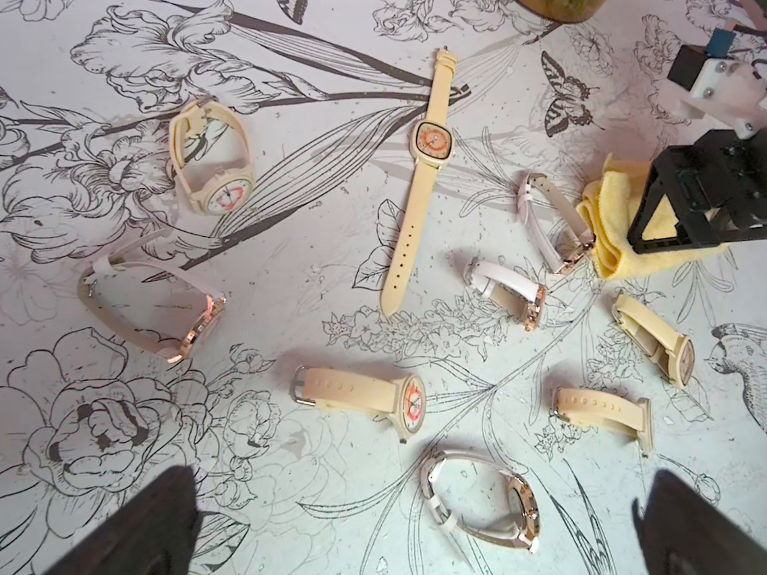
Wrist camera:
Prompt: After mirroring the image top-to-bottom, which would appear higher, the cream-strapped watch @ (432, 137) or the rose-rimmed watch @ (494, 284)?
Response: The rose-rimmed watch.

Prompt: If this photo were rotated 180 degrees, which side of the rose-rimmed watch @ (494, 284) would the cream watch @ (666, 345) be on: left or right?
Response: Left.

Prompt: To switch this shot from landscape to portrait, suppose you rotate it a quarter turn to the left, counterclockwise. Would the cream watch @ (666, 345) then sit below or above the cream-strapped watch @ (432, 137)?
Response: Above.

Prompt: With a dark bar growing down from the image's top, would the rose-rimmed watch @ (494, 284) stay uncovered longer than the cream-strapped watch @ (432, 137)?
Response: Yes.

